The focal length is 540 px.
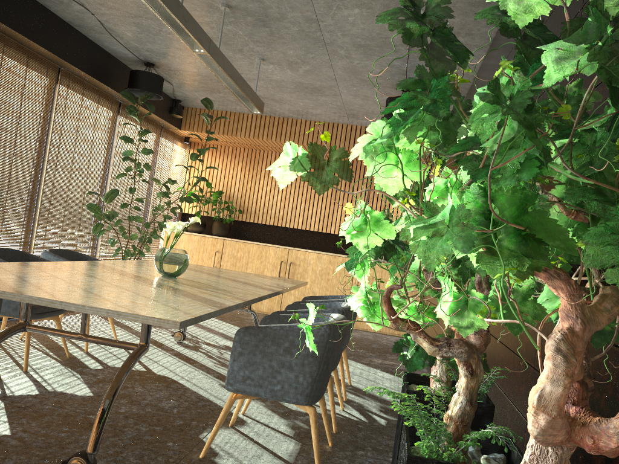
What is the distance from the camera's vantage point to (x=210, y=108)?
26.0 ft

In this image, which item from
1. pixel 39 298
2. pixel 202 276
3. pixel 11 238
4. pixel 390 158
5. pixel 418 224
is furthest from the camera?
pixel 11 238

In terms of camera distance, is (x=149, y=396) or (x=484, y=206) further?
(x=149, y=396)

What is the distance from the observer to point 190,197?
26.7 ft

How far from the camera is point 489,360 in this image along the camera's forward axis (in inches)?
123

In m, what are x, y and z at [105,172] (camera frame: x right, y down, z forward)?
(-2.97, -0.87, 7.81)

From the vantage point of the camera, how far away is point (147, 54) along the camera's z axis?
6878 mm

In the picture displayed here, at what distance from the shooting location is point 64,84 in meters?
6.62

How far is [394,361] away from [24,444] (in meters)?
4.89

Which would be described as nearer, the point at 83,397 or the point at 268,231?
the point at 83,397

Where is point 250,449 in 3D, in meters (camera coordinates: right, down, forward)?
(-0.38, 1.41, 3.48)

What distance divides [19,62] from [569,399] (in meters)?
6.50

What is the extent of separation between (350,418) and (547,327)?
2625 mm

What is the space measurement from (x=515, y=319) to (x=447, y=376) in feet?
3.95

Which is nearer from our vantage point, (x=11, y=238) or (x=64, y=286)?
(x=64, y=286)

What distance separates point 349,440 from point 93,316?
15.1ft

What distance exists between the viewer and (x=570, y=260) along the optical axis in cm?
108

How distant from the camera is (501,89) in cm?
75

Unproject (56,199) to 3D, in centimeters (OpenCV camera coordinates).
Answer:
(-320, -42, 678)

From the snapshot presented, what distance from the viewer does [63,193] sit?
6899 millimetres

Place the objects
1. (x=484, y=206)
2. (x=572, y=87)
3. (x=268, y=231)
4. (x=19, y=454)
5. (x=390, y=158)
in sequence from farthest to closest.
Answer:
(x=268, y=231)
(x=19, y=454)
(x=572, y=87)
(x=390, y=158)
(x=484, y=206)

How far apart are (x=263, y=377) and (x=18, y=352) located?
2.98m

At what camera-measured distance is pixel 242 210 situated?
414 inches
